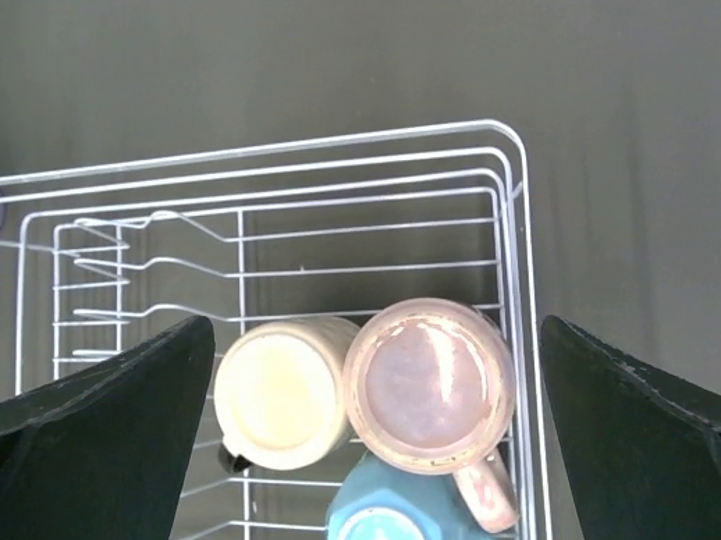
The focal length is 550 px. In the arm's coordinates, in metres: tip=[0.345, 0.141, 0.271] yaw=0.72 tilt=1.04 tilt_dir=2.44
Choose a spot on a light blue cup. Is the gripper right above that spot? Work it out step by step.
Light blue cup: at (400, 526)
Spot straight below the gripper: (437, 330)
Gap right in the image: about -0.019 m
Gap up in the image: about -0.093 m
Image right, in the arm's axes = (cos(yaw), sin(yaw)) = (cos(0.72), sin(0.72)) = (0.752, 0.659)
Image up, in the arm's axes = (-sin(yaw), cos(yaw)) = (-0.659, 0.752)
Move = gap right * image right + gap up * image up = -0.019 * (0.752, 0.659) + (-0.093) * (-0.659, 0.752) = (0.047, -0.082) m
New position = tip + move = (0.345, 0.141) + (0.047, -0.082) = (0.392, 0.059) m
Distance to move = sqrt(0.047^2 + (-0.082)^2) = 0.095 m
Lined up (within 0.02 m)? 0.095 >= 0.02, so no
